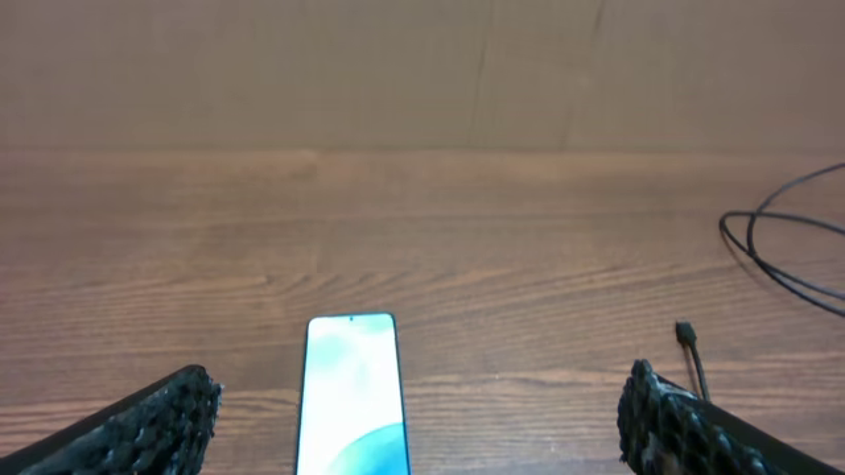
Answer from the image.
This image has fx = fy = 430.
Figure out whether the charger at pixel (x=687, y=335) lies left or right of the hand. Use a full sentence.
Relative to the end effector, the charger at pixel (x=687, y=335) falls on the right.

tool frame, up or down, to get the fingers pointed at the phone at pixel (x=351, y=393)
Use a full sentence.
In the gripper's own frame, pointing straight at the phone at pixel (x=351, y=393) requires the gripper to move down.

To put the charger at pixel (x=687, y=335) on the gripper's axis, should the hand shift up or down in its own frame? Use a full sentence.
For pointing at the charger at pixel (x=687, y=335), the required vertical shift in the gripper's frame is down.

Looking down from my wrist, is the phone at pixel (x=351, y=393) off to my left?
Yep.

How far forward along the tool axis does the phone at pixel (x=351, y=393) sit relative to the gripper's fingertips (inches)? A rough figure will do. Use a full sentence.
The along-axis distance from the fingertips to the phone at pixel (x=351, y=393) works out to 6 inches.

